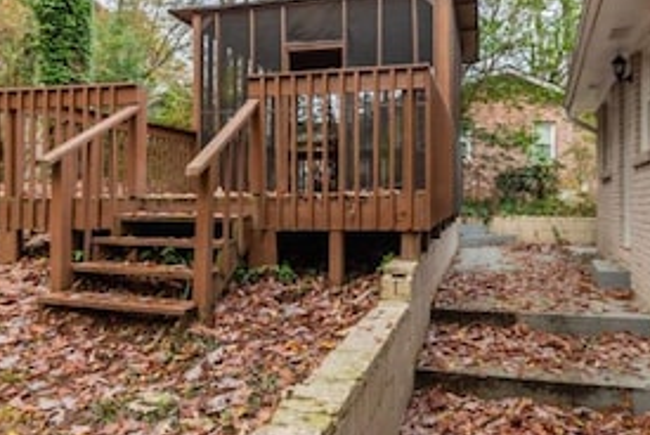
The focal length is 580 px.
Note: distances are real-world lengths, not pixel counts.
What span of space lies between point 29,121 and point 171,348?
2.62 m

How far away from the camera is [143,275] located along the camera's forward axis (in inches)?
174

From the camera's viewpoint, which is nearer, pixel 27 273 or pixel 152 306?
pixel 152 306

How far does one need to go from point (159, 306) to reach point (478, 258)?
594 centimetres

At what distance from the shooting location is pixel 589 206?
1331 centimetres

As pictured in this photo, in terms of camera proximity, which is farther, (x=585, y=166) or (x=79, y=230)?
(x=585, y=166)

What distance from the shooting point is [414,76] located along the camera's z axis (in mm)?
4465

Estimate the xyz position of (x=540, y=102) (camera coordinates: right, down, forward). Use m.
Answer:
(5.53, -2.98, 14.09)

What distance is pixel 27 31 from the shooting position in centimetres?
1248

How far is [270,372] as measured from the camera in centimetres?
354

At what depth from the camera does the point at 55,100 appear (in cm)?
519

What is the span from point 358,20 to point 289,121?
3388 mm

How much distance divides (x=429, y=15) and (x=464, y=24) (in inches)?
66.4

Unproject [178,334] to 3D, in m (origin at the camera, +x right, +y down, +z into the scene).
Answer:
(-0.93, 0.73, 4.02)

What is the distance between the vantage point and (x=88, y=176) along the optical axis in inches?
183

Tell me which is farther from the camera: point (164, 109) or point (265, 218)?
point (164, 109)

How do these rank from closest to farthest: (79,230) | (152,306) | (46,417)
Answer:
(46,417) → (152,306) → (79,230)

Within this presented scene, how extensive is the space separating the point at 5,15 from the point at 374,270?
441 inches

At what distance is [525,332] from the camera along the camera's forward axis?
196 inches

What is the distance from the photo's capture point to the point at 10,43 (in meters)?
12.4

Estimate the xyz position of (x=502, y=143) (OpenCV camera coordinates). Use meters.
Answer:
(4.81, -2.07, 15.02)

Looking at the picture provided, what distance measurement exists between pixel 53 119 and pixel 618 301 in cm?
575

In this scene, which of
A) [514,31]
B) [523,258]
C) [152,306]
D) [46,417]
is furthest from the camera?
[514,31]
